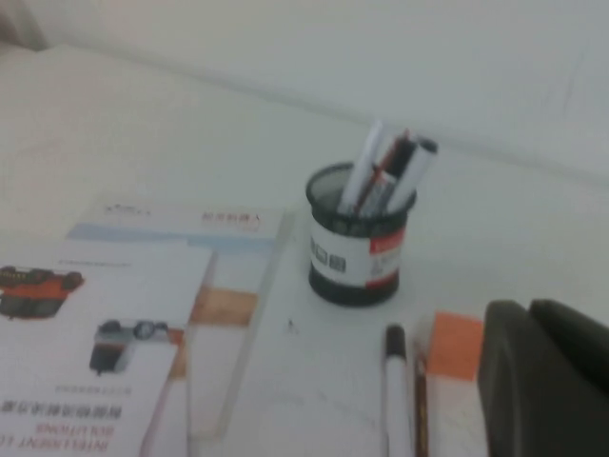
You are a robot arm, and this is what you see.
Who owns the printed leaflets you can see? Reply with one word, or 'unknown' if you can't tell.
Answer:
Unknown
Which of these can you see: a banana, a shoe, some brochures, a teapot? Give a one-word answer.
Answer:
Brochures
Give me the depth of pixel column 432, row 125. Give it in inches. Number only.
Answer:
29.6
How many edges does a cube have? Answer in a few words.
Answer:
Twelve edges
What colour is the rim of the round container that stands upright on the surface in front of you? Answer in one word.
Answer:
Black
